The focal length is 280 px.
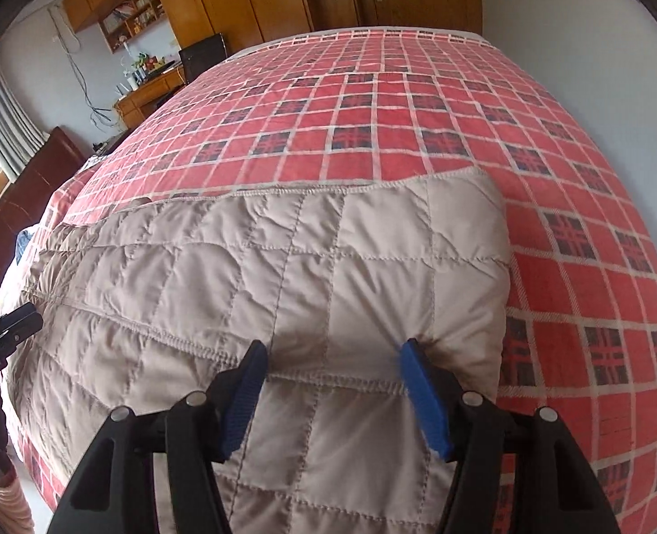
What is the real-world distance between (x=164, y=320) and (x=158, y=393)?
4.2 cm

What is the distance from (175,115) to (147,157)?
174 millimetres

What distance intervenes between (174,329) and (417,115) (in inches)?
12.77

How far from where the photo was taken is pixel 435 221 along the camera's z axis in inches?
5.48

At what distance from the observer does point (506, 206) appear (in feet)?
0.619

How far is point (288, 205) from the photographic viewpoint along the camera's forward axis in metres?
0.171

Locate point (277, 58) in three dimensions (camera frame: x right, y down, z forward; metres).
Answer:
(-0.144, -0.575, 0.590)

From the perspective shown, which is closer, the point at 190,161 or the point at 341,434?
the point at 341,434

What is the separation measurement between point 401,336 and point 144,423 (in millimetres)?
106

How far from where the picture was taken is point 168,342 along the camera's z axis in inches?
4.99

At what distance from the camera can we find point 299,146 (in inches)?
11.05

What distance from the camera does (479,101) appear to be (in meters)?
0.296

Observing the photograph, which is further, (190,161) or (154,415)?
(190,161)

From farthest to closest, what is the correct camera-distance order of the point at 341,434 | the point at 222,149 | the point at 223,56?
the point at 223,56 → the point at 222,149 → the point at 341,434

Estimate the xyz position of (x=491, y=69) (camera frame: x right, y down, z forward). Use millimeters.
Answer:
(328, -412, 385)

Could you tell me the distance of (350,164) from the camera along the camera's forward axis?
9.65 inches

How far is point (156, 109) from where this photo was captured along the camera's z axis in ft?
5.065

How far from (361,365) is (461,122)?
29.9 centimetres

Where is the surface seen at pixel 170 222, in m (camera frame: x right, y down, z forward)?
(-0.123, -0.035, 0.189)

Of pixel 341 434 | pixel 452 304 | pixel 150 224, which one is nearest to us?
pixel 341 434

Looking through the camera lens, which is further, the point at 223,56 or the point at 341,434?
the point at 223,56

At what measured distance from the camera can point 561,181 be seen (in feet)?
0.643

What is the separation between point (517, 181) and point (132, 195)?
0.479 m
